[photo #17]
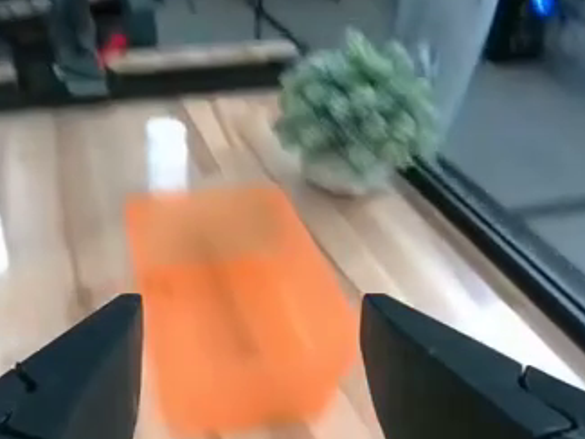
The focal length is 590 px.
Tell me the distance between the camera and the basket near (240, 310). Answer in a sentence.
The z-distance from the camera to the basket near (240, 310) is 0.456 metres.
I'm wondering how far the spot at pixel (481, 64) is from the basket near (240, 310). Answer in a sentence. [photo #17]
From the basket near (240, 310) to the spot at pixel (481, 64) it is 3.598 metres.
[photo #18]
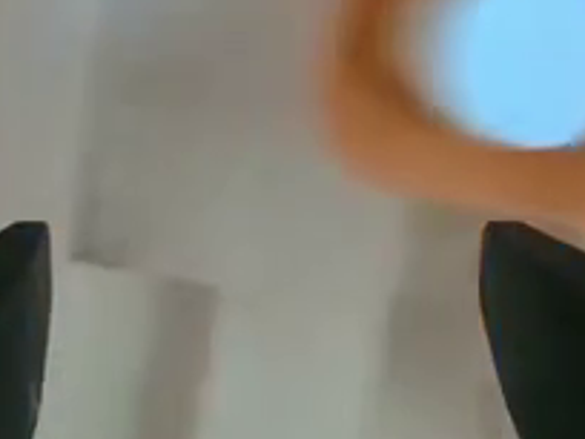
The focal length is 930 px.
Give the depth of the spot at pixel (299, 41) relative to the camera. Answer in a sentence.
The z-distance from the camera to the spot at pixel (299, 41) is 0.248 metres.
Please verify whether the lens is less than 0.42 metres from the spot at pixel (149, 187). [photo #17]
nope
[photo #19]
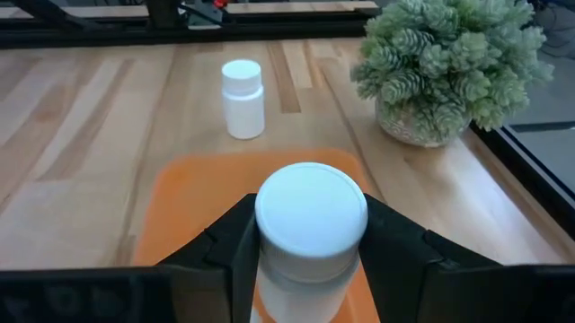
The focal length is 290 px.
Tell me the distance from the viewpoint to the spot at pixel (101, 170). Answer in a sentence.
The depth of the spot at pixel (101, 170) is 0.273 metres.
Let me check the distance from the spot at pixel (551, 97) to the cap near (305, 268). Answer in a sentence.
Measured point to point, the spot at pixel (551, 97) and the cap near (305, 268) are 2.803 metres apart.
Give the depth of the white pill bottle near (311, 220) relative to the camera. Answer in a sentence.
In this image, the depth of the white pill bottle near (311, 220) is roughly 0.092 metres.
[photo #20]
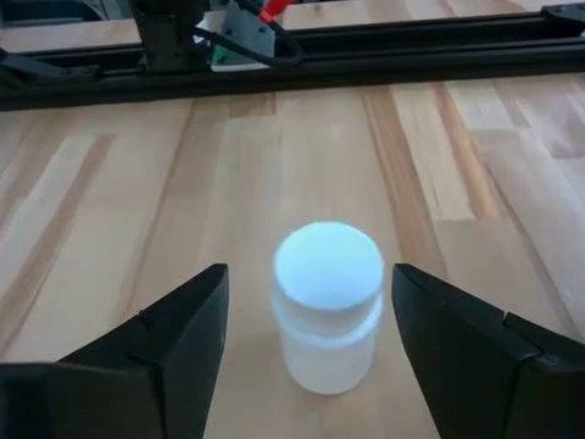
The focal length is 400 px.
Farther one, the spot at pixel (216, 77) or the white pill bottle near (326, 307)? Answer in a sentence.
Between the spot at pixel (216, 77) and the white pill bottle near (326, 307), the one lying at greater depth is the spot at pixel (216, 77).
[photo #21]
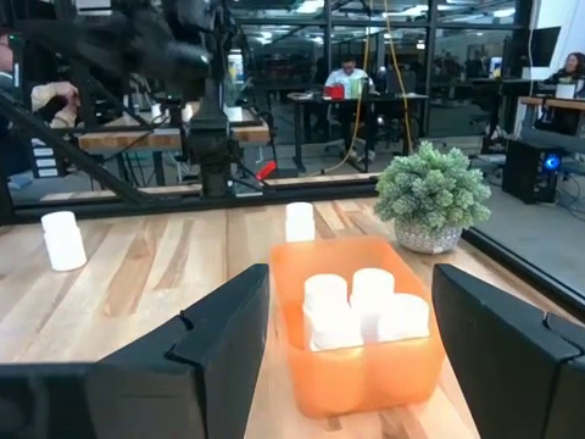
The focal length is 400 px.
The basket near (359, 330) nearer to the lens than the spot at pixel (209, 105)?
yep
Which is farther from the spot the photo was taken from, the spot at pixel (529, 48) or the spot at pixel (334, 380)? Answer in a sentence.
Of the pair the spot at pixel (529, 48) and the spot at pixel (334, 380), the one farther out is the spot at pixel (529, 48).
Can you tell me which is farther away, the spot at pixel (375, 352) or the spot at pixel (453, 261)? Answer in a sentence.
Of the spot at pixel (375, 352) and the spot at pixel (453, 261), the camera is farther from the spot at pixel (453, 261).
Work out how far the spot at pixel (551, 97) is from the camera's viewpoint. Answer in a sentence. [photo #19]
The camera sees the spot at pixel (551, 97) at a depth of 2.079 metres.
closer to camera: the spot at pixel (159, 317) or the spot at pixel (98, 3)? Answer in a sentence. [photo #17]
Weighing the spot at pixel (159, 317) against the spot at pixel (98, 3) for camera distance, the nearer is the spot at pixel (159, 317).
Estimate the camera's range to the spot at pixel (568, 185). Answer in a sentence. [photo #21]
Relative to the camera, the spot at pixel (568, 185) sits at a depth of 3.480 metres.
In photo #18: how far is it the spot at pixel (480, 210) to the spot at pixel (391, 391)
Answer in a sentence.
In the real scene, the spot at pixel (480, 210) and the spot at pixel (391, 391) are separated by 0.057 metres, point to point.
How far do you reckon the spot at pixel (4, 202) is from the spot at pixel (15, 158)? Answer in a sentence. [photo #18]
A straight line from the spot at pixel (4, 202) to the spot at pixel (15, 158) would be 0.013 metres long.
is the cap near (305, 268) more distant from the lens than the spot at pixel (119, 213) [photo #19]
nope
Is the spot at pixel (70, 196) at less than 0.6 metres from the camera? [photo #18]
yep
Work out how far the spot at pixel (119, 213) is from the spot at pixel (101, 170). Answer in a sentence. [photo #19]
The Euclidean distance from the spot at pixel (119, 213) to the spot at pixel (101, 170) measures 0.059 metres.
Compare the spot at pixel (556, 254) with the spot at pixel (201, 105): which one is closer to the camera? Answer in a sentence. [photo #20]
Weighing the spot at pixel (556, 254) against the spot at pixel (201, 105) for camera distance, the nearer is the spot at pixel (556, 254).
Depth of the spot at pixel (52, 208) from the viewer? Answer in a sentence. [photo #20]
The z-distance from the camera to the spot at pixel (52, 208) is 0.260 metres.
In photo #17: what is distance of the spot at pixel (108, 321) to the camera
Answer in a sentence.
The spot at pixel (108, 321) is at a depth of 0.088 metres.
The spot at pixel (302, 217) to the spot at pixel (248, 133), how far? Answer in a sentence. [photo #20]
The direct distance between the spot at pixel (302, 217) and the spot at pixel (248, 133) works out to 0.097 metres.
